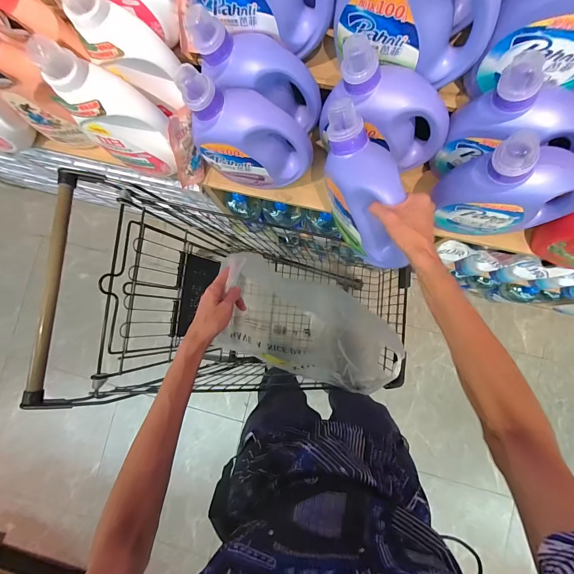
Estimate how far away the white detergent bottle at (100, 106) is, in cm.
59.1
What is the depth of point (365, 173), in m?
0.478
